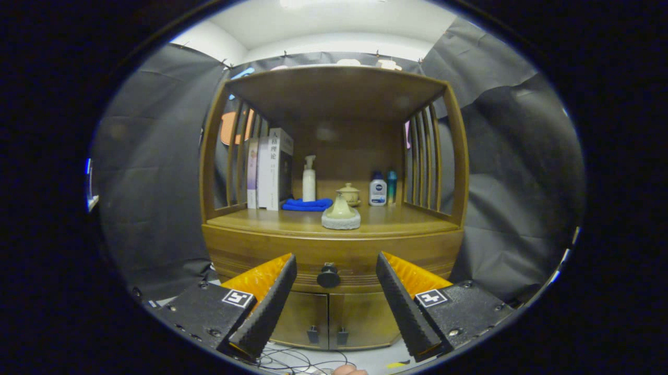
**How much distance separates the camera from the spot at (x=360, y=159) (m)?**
0.606 meters, roughly.

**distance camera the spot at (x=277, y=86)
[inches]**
Around 13.1 inches.

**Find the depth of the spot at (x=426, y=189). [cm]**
Close to 42.4 centimeters.

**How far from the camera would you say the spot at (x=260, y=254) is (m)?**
The depth is 0.258 meters.

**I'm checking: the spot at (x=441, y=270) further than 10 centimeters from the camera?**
Yep

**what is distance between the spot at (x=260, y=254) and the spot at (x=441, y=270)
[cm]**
36.0 centimeters

